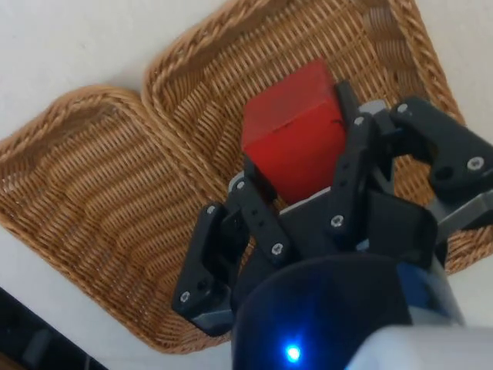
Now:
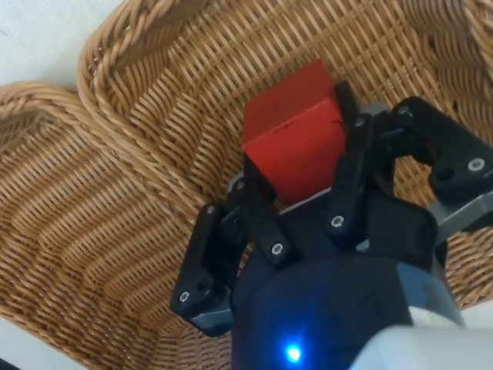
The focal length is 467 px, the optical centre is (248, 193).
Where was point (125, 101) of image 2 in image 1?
[172, 103]
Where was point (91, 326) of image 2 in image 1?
[119, 283]
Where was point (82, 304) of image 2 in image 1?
[113, 265]
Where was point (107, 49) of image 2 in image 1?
[165, 67]
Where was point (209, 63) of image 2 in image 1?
[233, 80]
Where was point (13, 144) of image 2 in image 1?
[78, 130]
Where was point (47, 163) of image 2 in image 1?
[101, 146]
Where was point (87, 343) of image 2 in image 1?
[114, 296]
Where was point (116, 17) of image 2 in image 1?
[174, 46]
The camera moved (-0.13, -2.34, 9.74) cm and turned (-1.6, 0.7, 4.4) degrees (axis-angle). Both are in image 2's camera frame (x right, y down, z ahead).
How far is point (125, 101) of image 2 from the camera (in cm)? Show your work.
Same point in image 1: (172, 103)
Lens distortion: small
Without the rotation = (172, 103) rotated by (1.6, -0.7, -4.4) degrees = (158, 96)
Disparity in x = 158 - 125 = 33 px
Pixels from centre = 158 - 248 = -90 px
Depth = (focal length * move right - pixels from centre * move ahead) / disparity = (467 * (-0.13) - (-90) * 9.74) / 33 = (-60.71 - (-876.6)) / 33 = 815.89 / 33 = 24.7 cm
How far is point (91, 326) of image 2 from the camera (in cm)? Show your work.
Same point in image 1: (119, 283)
Lens distortion: small
Without the rotation = (119, 283) rotated by (1.6, -0.7, -4.4) degrees = (120, 280)
Disparity in y = 280 - 326 = -46 px
Pixels from centre = 280 - 193 = 87 px
Depth = (focal length * move down - pixels from centre * move ahead) / disparity = (467 * (-2.34) - 87 * 9.74) / (-46) = (-1092.78 - 847.38) / (-46) = -1940.16 / (-46) = 42.2 cm
